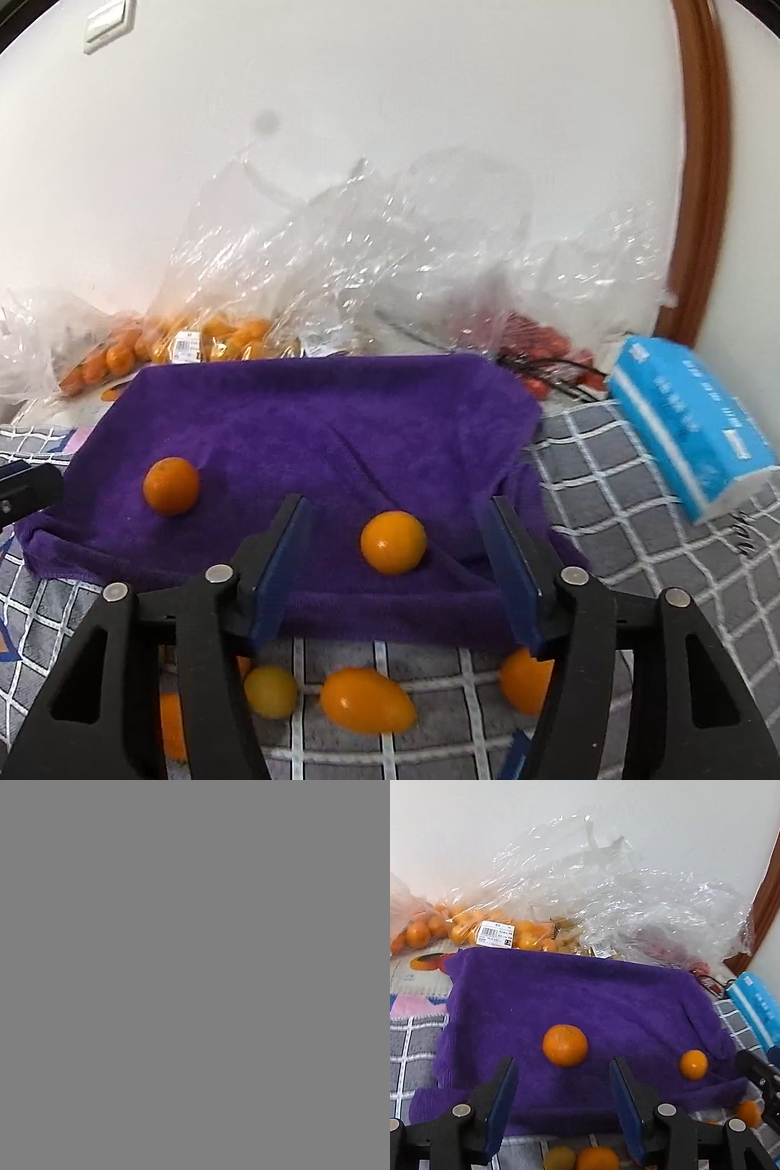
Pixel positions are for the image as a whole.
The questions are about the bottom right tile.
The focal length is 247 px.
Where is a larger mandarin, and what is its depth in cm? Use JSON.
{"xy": [564, 1045], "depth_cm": 21.6}
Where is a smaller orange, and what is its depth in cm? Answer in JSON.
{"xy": [694, 1064], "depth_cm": 23.8}
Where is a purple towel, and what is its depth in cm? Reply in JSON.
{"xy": [588, 994], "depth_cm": 31.6}
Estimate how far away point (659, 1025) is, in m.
0.305
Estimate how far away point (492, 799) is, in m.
0.275
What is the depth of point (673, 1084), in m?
0.239
